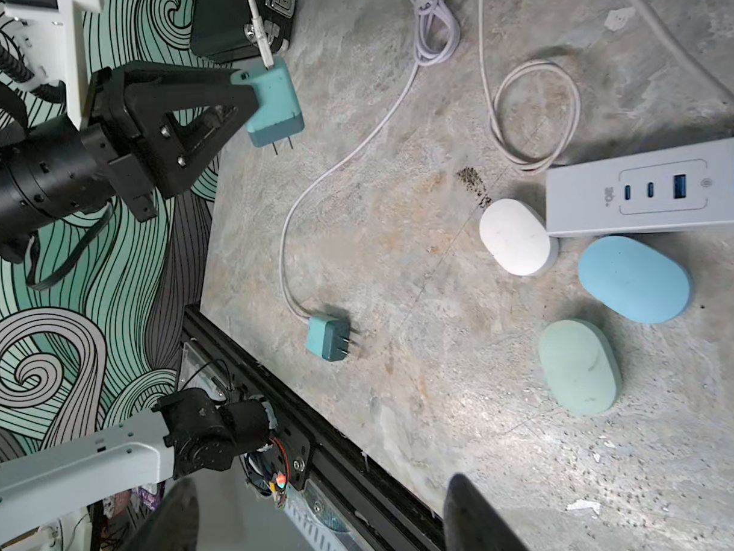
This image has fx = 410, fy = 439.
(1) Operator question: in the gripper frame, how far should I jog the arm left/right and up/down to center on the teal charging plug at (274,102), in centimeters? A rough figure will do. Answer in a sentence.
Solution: The alignment correction needed for the teal charging plug at (274,102) in the tool frame is 3 centimeters to the left and 6 centimeters up.
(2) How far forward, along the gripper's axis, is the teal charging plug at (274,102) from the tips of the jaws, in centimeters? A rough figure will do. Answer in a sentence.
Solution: The along-axis distance from the fingertips to the teal charging plug at (274,102) works out to 23 centimeters.
